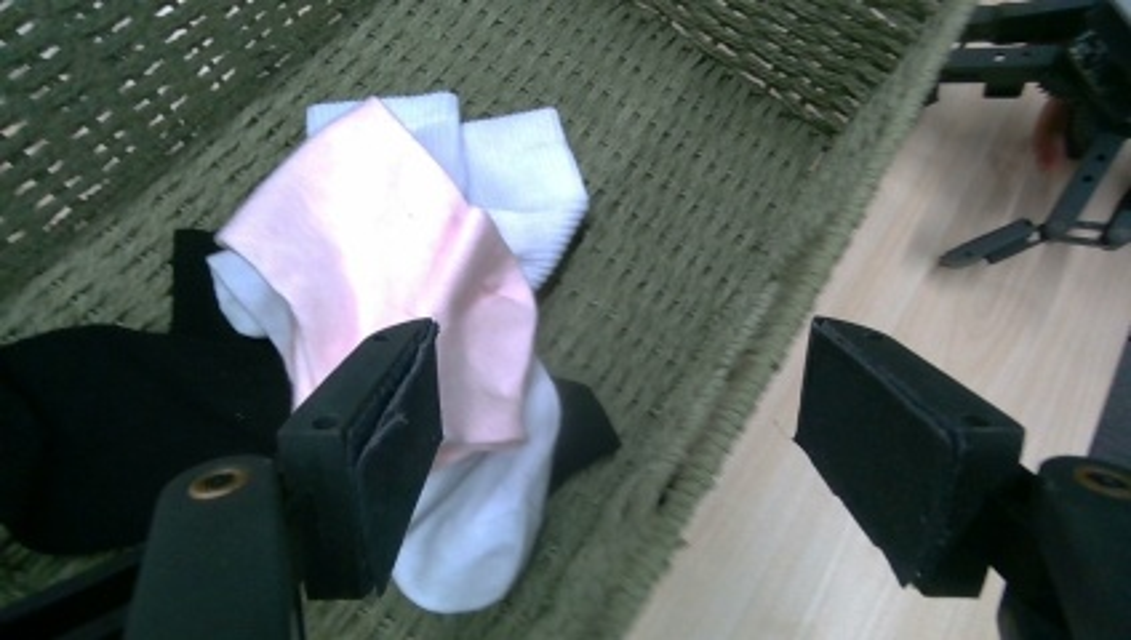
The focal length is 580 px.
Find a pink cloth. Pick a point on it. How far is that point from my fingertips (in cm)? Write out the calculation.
Where the fingertips would meet: pixel (618, 353), depth ≈ 11.2 cm
Pink cloth: pixel (358, 233), depth ≈ 19.9 cm
Ahead = object depth - fingertip depth = 19.9 - 11.2 = 8.7 cm
Right of the fingertips ≈ -8.1 cm
Down from the fingertips ≈ -3.6 cm
Total distance = √(ahead² + right² + down²) = √(8.7² + (-8.1)² + (-3.6)²) = 12.4 cm
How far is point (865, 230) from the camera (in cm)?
30.3
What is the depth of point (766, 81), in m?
0.312
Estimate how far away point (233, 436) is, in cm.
21.0
